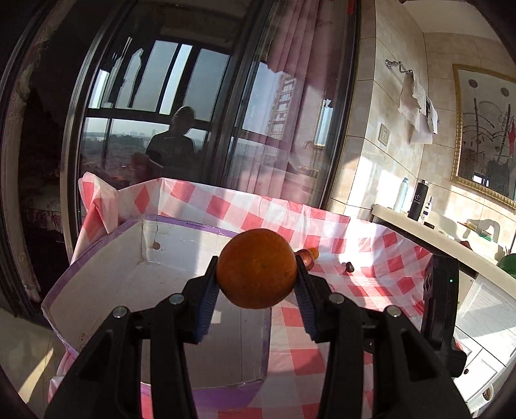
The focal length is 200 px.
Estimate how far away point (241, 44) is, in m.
0.509
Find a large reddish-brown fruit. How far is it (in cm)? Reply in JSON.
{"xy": [257, 268], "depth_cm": 9.2}
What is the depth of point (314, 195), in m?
0.924
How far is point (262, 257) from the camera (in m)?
0.094
